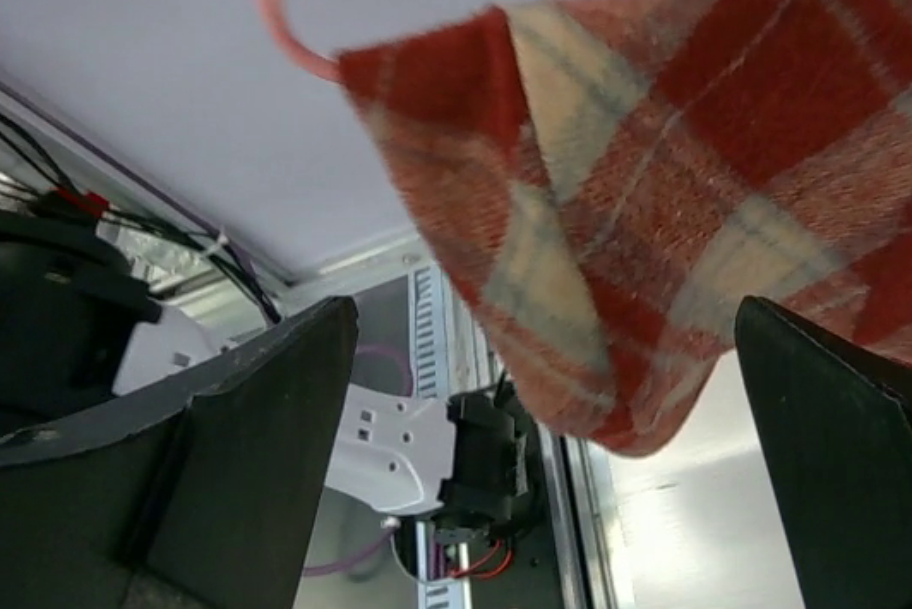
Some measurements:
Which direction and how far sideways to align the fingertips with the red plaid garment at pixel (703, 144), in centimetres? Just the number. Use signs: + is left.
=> -3.8
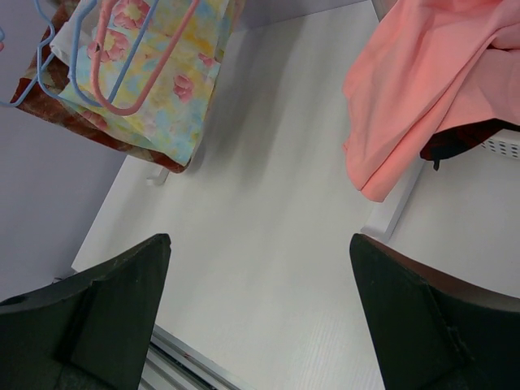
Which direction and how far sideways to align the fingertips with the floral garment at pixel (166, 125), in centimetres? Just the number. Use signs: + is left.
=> 12.7
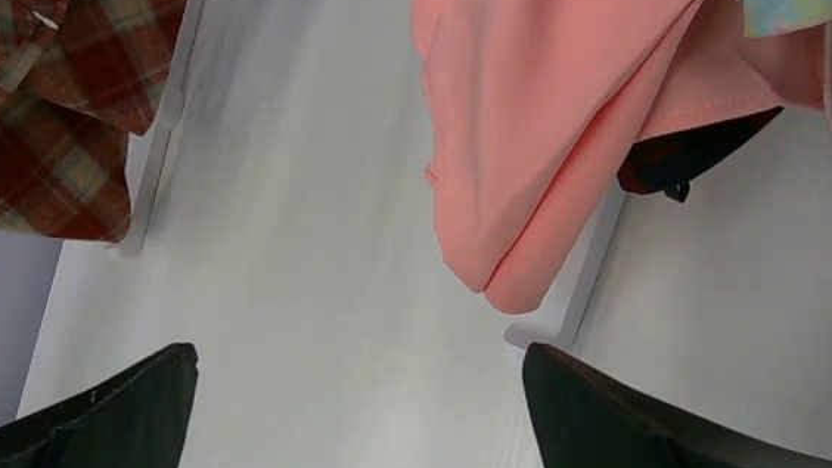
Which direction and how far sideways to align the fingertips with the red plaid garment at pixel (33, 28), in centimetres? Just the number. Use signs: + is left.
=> 25.1
